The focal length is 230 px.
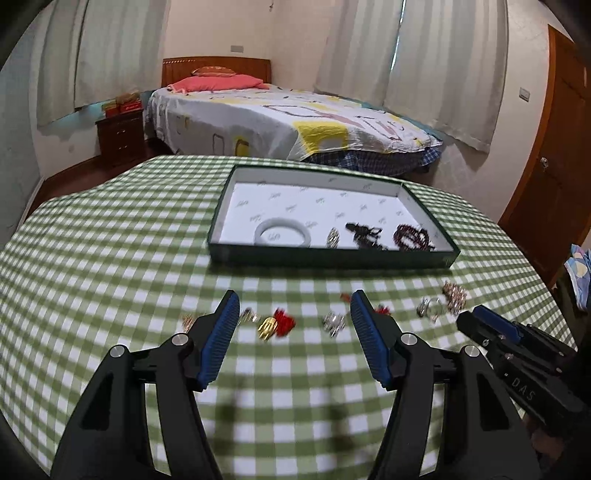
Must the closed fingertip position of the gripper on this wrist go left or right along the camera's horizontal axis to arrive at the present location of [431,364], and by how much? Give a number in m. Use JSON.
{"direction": "right", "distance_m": 0.047}

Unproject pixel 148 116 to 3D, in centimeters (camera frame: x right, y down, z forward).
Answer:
(-144.0, -119.2, 165.1)

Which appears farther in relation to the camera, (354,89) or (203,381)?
(354,89)

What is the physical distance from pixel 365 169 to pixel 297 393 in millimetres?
864

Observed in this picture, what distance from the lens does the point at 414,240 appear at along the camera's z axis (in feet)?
1.021

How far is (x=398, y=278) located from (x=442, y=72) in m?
1.733

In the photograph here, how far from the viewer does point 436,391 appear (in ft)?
0.481

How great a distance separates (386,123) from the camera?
111.8cm

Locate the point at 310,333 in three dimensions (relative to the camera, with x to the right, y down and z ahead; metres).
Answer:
(0.013, 0.085, 0.192)

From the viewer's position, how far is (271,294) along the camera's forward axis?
0.221 meters

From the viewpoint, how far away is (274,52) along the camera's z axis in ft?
7.047

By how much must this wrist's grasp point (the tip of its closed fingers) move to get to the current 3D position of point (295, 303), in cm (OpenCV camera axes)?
(0.0, 2.9, 8.6)

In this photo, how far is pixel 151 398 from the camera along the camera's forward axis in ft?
0.386

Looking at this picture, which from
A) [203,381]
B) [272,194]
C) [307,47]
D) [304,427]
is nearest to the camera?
[203,381]

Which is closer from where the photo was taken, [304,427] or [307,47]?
[304,427]

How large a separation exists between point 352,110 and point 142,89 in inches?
75.97

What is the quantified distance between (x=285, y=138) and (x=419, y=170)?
4.701ft

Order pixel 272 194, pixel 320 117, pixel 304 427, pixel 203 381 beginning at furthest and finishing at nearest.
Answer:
pixel 320 117 > pixel 272 194 > pixel 304 427 > pixel 203 381

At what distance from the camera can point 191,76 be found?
170.3cm

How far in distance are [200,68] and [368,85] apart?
171.4 centimetres

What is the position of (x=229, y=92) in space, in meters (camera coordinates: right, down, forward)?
(-0.509, -1.128, 1.447)

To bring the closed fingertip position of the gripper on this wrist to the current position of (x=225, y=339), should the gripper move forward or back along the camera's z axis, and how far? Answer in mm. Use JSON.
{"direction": "back", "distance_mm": 39}

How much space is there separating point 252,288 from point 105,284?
0.175 metres

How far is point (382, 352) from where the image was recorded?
2.86 inches

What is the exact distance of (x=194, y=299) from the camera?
0.201m

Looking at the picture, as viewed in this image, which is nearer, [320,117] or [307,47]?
[320,117]

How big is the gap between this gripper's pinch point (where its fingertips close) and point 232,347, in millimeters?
88
